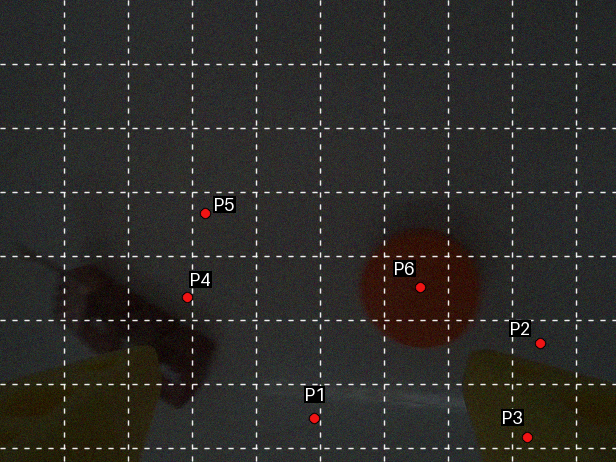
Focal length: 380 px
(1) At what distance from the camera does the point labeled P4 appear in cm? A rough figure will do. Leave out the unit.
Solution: 23
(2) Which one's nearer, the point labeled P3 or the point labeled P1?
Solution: point labeled P3
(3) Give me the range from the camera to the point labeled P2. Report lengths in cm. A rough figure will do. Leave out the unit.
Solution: 16
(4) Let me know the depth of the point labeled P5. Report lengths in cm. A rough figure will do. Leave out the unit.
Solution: 22
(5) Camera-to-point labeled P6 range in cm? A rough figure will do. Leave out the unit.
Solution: 16
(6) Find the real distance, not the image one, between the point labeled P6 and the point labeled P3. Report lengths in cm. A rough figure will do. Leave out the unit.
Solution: 9
